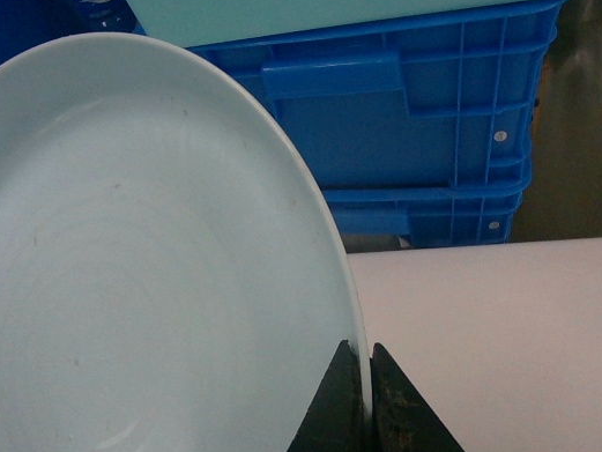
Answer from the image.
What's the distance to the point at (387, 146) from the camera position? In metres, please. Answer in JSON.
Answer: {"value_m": 0.40}
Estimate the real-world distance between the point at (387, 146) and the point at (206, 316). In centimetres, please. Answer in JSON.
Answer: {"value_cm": 31}
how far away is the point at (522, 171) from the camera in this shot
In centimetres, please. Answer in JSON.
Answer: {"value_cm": 40}
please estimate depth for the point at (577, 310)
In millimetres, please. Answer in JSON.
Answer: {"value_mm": 367}
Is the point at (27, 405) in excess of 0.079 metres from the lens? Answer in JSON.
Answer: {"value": true}
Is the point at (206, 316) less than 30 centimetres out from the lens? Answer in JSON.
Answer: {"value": true}
